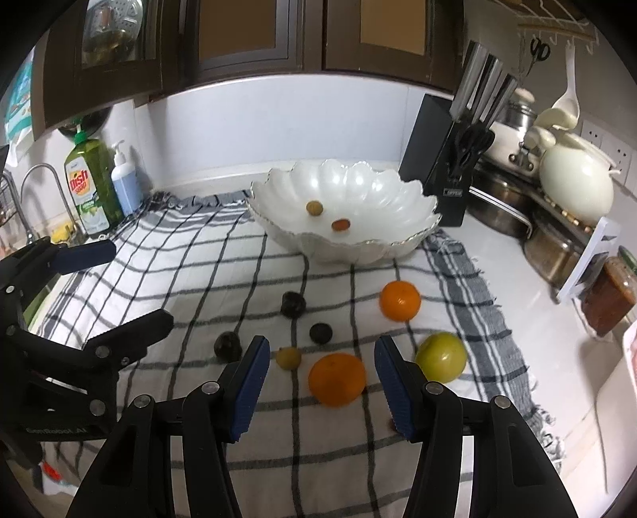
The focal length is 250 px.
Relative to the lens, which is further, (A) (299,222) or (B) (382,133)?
(B) (382,133)

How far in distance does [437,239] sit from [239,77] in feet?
1.72

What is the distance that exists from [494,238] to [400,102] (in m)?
0.34

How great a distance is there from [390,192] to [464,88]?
0.23 m

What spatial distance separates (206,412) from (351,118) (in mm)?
530

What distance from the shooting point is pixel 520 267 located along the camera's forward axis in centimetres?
33.5

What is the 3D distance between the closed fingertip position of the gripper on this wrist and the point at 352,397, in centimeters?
7.4

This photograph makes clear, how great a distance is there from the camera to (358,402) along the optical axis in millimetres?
190

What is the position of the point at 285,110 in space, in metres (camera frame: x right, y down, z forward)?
(-0.073, -0.323, 0.406)

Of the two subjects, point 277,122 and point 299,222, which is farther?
point 277,122

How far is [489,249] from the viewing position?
1.209 feet

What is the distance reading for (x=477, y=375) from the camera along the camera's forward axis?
20.0 cm

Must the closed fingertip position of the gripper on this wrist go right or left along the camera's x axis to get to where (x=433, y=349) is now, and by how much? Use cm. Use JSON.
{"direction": "right", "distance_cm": 9.4}

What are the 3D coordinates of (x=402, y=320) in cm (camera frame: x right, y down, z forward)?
(8.4, 4.9, 24.7)

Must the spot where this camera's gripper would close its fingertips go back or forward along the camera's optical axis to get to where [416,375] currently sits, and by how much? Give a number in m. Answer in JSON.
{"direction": "back", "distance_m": 0.046}

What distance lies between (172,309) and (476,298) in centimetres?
38.7

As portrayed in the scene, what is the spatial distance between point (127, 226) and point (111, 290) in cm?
19.5

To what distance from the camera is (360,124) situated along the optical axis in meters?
0.44

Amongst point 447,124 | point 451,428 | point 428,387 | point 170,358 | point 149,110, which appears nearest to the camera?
point 451,428

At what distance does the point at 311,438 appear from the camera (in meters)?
0.17

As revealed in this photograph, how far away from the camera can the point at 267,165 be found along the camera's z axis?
47.9cm

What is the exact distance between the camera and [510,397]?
17.5 cm

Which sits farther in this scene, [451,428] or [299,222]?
[299,222]

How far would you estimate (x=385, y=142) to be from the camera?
476 mm

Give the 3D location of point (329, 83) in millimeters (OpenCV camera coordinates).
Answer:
(15, -374, 375)

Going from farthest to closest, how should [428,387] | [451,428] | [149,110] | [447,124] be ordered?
[149,110] > [447,124] > [428,387] > [451,428]

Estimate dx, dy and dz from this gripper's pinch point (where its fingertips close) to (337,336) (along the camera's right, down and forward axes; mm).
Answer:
(14, 26, 112)
